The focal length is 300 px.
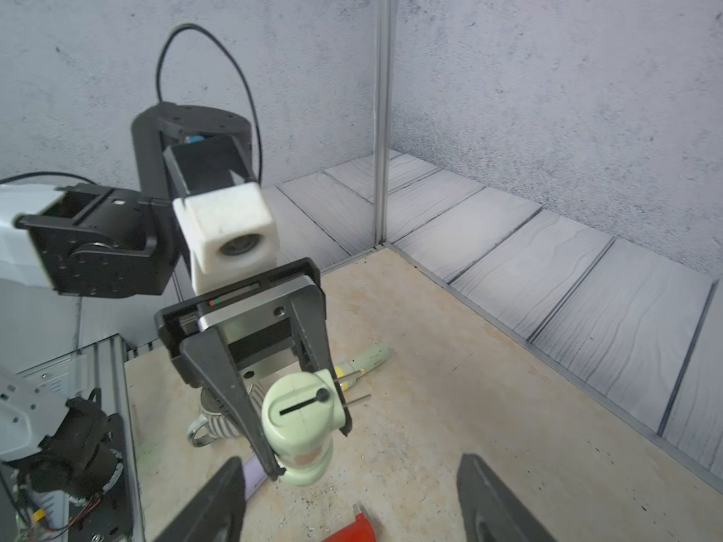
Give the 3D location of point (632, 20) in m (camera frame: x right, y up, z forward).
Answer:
(0.341, 0.294, 0.406)

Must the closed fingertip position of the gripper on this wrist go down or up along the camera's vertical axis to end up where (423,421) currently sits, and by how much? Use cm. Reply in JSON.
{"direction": "down", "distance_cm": 18.2}

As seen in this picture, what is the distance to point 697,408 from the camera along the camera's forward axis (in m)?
0.43

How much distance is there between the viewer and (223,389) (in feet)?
0.50

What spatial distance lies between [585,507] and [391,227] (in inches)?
27.68

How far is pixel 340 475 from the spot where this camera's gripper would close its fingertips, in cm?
41.9

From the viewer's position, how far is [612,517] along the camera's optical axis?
39.7 centimetres

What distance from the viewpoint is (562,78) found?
484 mm

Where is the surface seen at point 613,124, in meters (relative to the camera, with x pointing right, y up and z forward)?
(0.364, 0.196, 0.456)

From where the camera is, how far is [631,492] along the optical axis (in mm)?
420

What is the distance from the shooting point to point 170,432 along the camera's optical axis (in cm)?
48.8

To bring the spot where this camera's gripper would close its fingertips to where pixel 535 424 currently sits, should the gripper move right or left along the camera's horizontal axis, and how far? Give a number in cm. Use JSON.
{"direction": "right", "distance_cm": 29.0}

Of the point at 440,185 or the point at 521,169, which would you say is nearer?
the point at 521,169

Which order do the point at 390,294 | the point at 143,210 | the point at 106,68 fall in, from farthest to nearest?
the point at 390,294 → the point at 106,68 → the point at 143,210

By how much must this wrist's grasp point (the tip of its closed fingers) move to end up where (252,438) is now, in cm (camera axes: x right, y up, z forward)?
(-5.4, -2.3, 5.5)

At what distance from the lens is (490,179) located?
637mm

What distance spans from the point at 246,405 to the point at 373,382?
435mm

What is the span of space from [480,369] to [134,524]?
590 millimetres

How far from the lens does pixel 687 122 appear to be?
1.312 feet

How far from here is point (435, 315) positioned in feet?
2.25

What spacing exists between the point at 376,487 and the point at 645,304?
0.49 m

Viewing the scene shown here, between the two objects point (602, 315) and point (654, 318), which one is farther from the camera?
point (602, 315)

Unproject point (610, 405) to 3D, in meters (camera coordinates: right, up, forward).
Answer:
(0.430, -0.217, 0.519)

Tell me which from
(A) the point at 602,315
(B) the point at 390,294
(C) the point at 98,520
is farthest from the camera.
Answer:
(B) the point at 390,294

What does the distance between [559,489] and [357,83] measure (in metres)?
0.79

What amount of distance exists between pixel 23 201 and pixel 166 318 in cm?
14.8

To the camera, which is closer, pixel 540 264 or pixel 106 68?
pixel 106 68
